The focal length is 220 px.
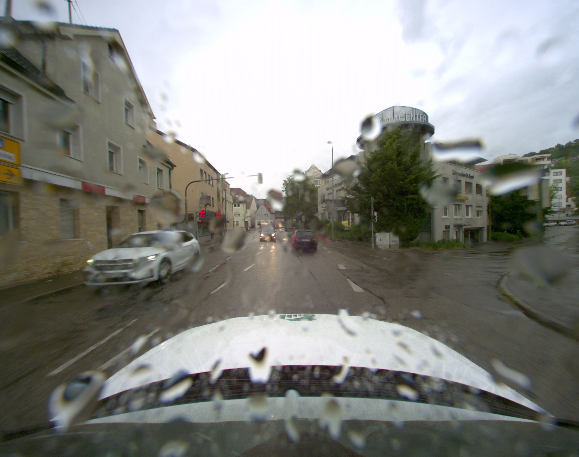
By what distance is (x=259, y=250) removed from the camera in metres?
15.3

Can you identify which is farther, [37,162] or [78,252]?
[78,252]

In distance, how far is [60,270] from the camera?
809cm

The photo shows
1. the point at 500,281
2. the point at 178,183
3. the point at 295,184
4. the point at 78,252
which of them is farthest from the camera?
the point at 295,184

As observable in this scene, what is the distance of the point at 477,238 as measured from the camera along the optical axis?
3461cm

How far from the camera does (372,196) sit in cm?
1994

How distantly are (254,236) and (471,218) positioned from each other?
30941 mm

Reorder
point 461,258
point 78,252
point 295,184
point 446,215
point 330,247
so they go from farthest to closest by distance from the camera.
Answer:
point 295,184
point 446,215
point 330,247
point 461,258
point 78,252

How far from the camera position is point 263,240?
85.6ft

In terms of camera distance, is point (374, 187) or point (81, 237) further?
point (374, 187)

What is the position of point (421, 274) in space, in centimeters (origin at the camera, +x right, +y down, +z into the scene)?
(472, 164, 791)

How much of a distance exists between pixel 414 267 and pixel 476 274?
7.03 feet

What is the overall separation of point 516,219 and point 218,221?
44882 mm

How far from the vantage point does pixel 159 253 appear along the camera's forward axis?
6.87 m

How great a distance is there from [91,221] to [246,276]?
761cm

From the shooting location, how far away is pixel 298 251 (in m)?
14.5

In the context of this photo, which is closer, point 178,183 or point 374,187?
point 374,187

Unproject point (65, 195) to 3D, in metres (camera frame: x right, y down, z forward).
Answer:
(-8.30, -1.20, 8.48)

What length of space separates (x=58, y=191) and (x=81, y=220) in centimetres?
142

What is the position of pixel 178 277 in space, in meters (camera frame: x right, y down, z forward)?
(-3.69, 1.60, 7.51)

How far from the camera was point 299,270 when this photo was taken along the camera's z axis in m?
8.22

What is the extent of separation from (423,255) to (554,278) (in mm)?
7938

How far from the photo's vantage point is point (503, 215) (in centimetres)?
3524
